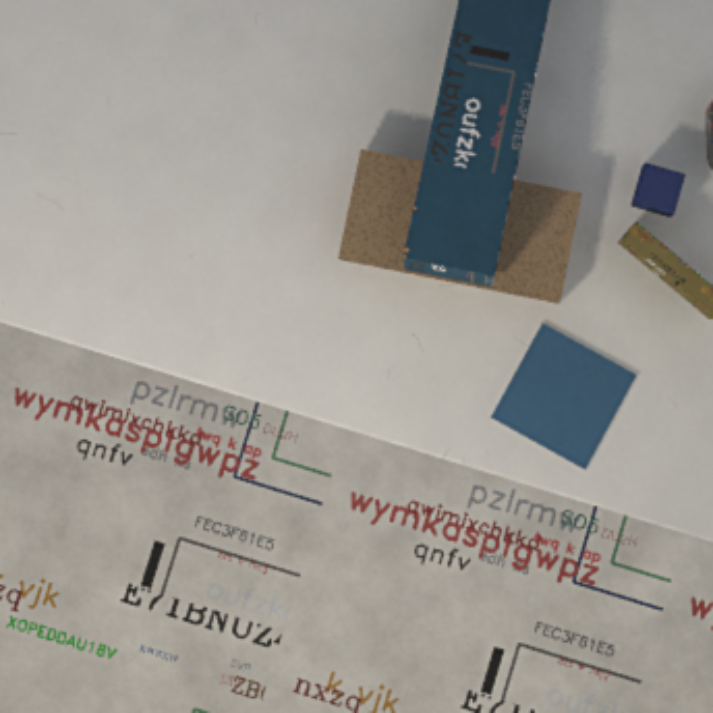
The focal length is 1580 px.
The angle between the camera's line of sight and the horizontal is 84°.
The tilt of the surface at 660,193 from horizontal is 0°.
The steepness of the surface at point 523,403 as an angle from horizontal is 0°.
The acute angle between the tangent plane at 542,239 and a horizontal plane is 0°.
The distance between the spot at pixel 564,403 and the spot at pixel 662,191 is 14 centimeters.
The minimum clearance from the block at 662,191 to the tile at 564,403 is 9 centimeters.
